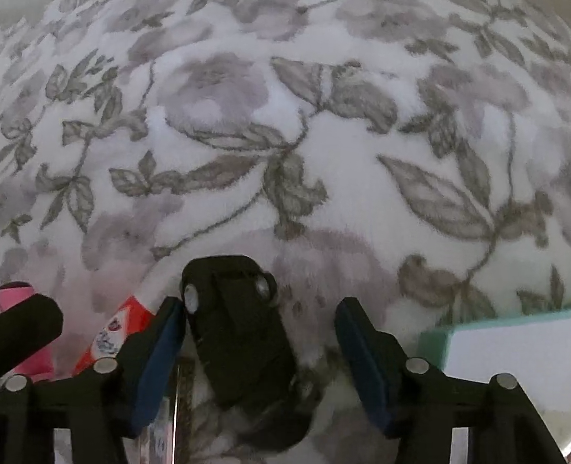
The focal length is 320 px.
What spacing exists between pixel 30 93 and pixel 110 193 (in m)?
0.18

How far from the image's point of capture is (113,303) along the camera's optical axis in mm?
137

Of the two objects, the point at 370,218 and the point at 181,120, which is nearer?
the point at 370,218

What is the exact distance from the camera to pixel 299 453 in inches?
4.31

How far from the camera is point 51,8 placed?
26.9 centimetres

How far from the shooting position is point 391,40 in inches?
6.50

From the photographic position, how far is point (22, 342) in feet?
0.26

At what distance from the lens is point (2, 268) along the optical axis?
0.492 feet

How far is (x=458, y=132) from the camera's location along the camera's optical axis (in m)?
0.14

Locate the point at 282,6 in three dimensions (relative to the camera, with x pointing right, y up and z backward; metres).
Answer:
(0.002, 0.158, -0.186)

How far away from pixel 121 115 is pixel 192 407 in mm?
157

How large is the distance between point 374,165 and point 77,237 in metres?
0.16

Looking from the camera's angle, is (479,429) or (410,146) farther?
(410,146)

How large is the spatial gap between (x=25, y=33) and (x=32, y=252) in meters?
0.35

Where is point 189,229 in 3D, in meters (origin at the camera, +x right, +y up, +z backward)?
(-0.044, 0.001, -0.143)

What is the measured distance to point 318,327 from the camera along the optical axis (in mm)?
125

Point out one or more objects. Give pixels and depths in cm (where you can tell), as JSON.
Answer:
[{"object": "red-and-white tube", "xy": [116, 331], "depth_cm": 11.3}, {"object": "black toy car", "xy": [242, 331], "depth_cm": 9.6}, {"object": "teal-edged white tray", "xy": [540, 352]}]

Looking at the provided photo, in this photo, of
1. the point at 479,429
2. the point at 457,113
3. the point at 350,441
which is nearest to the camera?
the point at 479,429
